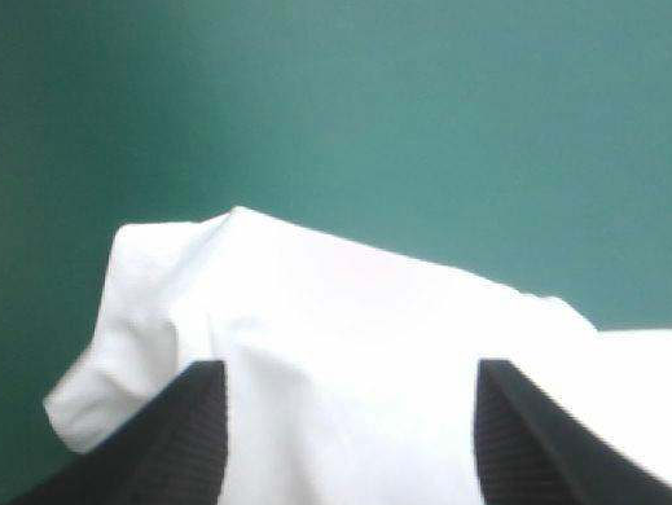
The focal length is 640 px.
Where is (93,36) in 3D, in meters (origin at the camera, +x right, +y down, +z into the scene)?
(-0.091, -0.081, 0.243)

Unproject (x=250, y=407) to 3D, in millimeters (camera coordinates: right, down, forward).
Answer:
(-25, 46, 194)

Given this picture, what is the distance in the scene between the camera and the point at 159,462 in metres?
0.08

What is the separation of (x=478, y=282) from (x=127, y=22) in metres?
0.16

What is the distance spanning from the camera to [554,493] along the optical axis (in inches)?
3.18

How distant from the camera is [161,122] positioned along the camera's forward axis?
0.24 meters

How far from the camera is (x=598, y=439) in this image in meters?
0.09

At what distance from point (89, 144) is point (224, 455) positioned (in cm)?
15.4

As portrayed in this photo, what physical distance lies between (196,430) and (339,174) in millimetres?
145

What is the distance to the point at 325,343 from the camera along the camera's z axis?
0.650 ft

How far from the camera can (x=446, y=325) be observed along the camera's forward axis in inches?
7.99

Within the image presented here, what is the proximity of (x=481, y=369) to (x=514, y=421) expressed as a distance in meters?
0.02

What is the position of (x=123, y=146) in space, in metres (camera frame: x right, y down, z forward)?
(-0.077, -0.038, 0.234)

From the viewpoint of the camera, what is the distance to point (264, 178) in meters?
0.23

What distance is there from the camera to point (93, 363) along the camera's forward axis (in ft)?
0.67

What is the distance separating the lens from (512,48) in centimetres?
24.0
